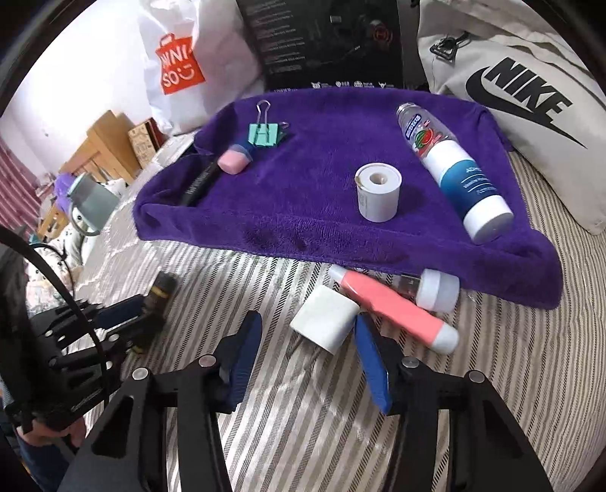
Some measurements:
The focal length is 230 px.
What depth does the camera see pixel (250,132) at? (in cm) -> 23.6 cm
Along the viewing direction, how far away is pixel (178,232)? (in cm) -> 18.9 cm
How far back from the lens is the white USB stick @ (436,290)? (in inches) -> 4.3 in
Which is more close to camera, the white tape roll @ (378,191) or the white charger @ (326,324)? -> the white charger
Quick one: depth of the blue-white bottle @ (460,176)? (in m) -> 0.123 m
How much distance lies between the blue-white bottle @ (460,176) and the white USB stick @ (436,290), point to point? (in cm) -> 8.0 cm
